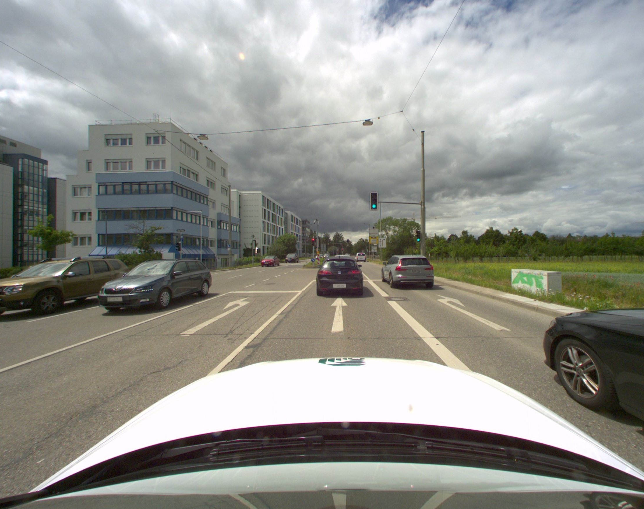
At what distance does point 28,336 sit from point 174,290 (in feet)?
11.0

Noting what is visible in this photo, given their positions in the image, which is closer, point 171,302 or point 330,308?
point 330,308

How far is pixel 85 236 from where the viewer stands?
43737mm

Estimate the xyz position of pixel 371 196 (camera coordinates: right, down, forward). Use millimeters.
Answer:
(3779, -4300, 20960)

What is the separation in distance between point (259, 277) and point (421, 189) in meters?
13.7

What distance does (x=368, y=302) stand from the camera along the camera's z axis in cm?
877

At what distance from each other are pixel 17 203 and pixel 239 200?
41.1m

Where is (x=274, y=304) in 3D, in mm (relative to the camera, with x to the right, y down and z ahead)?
(-1443, 1514, 8894)

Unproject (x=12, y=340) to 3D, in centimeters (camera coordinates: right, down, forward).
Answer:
(-585, 161, 576)

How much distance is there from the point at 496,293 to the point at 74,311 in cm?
1316

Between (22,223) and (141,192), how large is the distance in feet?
82.6

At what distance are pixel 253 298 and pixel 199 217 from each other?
43.2m

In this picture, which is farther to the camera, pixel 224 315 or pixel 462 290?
pixel 462 290

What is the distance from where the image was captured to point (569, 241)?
186 ft

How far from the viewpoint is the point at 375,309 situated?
7.88m

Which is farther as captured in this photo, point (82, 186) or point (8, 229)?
point (8, 229)

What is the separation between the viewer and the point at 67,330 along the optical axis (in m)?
6.31

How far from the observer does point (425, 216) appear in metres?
21.3

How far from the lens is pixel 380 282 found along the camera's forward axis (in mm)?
15136

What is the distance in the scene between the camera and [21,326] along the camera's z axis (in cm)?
711

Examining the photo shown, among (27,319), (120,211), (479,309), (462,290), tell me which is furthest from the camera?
(120,211)

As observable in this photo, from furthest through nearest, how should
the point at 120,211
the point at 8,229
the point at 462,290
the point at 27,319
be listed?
the point at 8,229
the point at 120,211
the point at 462,290
the point at 27,319

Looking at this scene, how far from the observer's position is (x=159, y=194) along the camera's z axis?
41.4 metres
